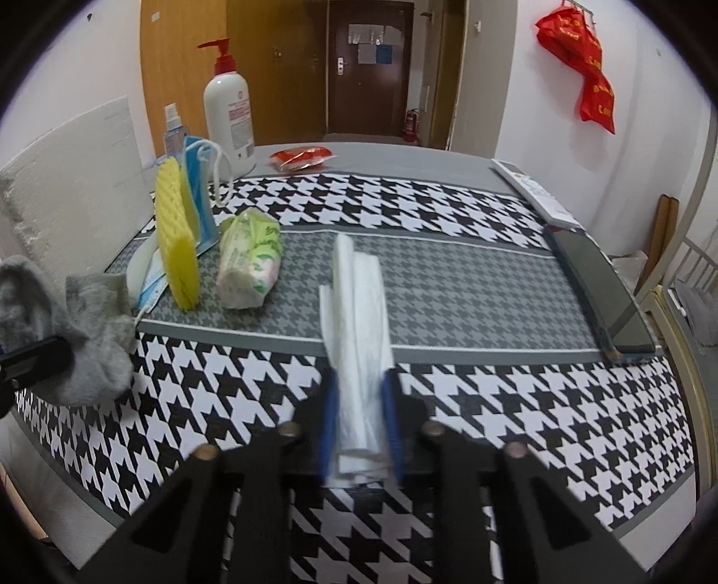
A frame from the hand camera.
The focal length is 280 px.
- Checking: how far is the houndstooth tablecloth near [516, 404] from my camera right now in centimeters?
= 12.2
- Checking: how far is the wrapped tissue pack near [249, 265] from the houndstooth tablecloth near [516, 404] in centimeters?
= 16.2
- Distance of the folded white plastic bag near [357, 315] from the lens in centimeters?
= 14.1
- Give me the direct distance from the folded white plastic bag near [357, 315] to the point at [236, 152]. In centimeters, please.
= 28.5
- Can you measure the point at [320, 331] to the point at [470, 457] in centimeters?
= 10.6
- how far away is the wrapped tissue pack near [249, 265] from the camera in this shot
In centimeters, please.
= 14.0
- How do the point at [320, 331] and the point at [514, 127] compare, which is closer to the camera?
= point at [320, 331]
